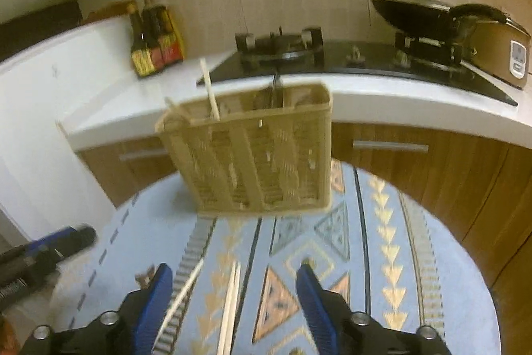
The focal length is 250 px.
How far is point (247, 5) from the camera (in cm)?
65.5
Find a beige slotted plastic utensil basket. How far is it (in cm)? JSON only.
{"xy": [257, 153], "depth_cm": 24.8}
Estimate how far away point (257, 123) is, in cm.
22.1
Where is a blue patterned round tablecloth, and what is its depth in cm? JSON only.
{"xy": [377, 270], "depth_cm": 22.9}
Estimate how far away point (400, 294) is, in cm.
20.3
